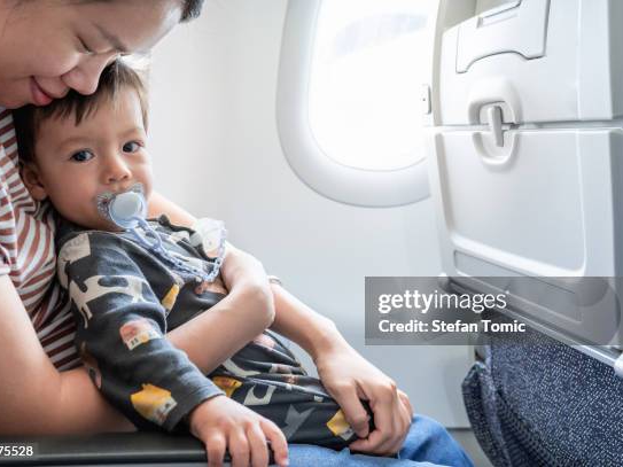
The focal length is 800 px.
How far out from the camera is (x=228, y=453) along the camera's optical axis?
0.83m

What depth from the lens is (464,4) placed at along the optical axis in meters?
1.53

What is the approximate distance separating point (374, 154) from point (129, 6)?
4.26ft

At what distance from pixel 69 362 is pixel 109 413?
129 millimetres

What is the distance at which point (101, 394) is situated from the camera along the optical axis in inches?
37.0

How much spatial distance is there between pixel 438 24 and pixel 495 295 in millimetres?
534

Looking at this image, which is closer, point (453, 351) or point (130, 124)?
point (130, 124)

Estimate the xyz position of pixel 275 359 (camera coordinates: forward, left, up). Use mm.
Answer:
(1175, 53, -187)

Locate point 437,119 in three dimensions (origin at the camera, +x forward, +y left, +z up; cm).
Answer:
(157, -25, 22)

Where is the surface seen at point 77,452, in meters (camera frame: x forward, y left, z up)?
(0.81, 0.24, -0.22)

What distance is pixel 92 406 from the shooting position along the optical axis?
3.04ft

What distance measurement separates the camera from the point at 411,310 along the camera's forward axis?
2269mm

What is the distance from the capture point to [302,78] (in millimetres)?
2015

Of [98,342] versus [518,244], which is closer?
[98,342]

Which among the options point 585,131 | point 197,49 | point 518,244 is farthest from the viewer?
point 197,49

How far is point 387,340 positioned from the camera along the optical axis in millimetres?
2222

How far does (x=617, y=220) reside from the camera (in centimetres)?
99

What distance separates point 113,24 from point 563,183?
65cm

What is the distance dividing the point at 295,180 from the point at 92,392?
1223 mm

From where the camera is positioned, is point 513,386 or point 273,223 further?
point 273,223

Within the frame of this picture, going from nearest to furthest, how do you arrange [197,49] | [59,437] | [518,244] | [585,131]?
[59,437] < [585,131] < [518,244] < [197,49]

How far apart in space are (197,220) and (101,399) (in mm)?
421

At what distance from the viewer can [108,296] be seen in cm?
95
